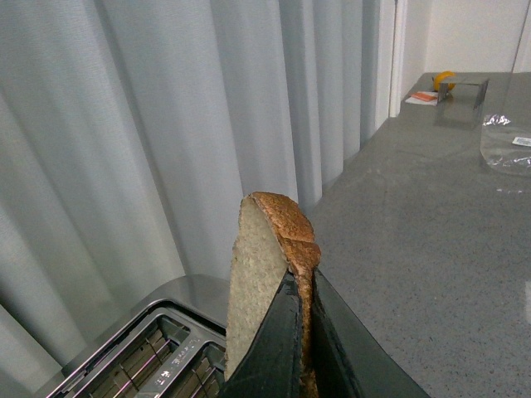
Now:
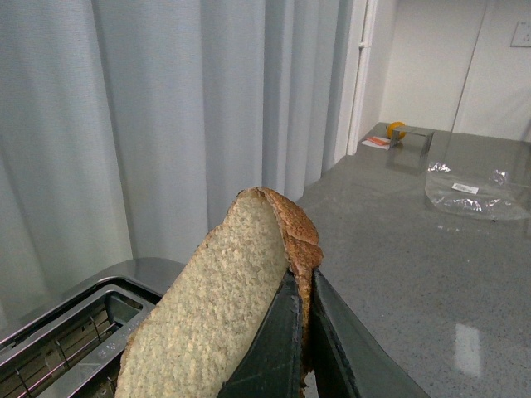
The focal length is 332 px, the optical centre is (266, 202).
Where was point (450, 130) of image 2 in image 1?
[510, 71]
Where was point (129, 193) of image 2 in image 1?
[170, 200]
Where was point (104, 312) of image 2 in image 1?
[157, 331]
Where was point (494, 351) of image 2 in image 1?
out of view
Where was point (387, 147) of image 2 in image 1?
[435, 102]
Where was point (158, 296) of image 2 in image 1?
[203, 318]
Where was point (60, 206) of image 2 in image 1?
[109, 226]
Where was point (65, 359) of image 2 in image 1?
[130, 378]
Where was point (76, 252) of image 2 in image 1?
[130, 265]
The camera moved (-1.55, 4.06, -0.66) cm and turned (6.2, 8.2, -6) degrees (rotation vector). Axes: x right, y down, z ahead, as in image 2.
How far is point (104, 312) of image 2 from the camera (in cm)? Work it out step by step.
Same point in image 1: (157, 331)
Lens distortion: small
With the camera's turn undone = (157, 331) rotated by (-6.2, -8.2, 6) degrees = (77, 368)
Parallax in y = 368 - 312 = 56 px
Pixels from centre = 368 - 202 = 166 px
Depth = (focal length * move down - pixels from centre * move ahead) / parallax = (332 * 4.06 - 166 * (-0.66)) / 56 = (1347.92 - (-109.56)) / 56 = 1457.48 / 56 = 26.0 cm
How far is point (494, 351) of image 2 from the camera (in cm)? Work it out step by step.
Same point in image 1: out of view, so can't triangulate
Estimated depth ≈ 41.2 cm
